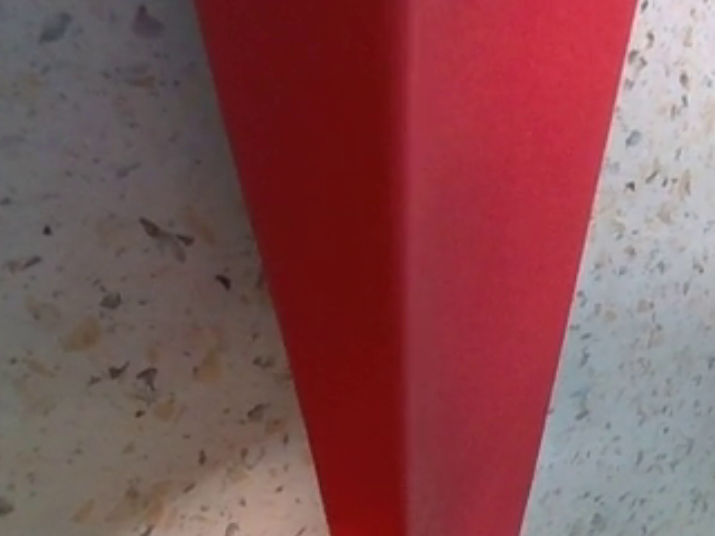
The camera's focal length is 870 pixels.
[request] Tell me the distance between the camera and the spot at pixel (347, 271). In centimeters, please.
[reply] About 10.1 centimeters
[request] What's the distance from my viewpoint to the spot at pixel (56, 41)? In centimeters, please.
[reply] About 8.8 centimeters
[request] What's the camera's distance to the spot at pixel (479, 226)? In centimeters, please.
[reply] About 11.7 centimeters
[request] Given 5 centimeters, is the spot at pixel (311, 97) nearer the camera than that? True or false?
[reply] False
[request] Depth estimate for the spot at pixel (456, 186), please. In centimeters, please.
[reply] About 11.1 centimeters
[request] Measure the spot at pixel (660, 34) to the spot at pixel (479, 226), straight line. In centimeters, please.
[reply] About 5.2 centimeters
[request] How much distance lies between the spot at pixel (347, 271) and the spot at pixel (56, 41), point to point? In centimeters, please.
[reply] About 3.8 centimeters
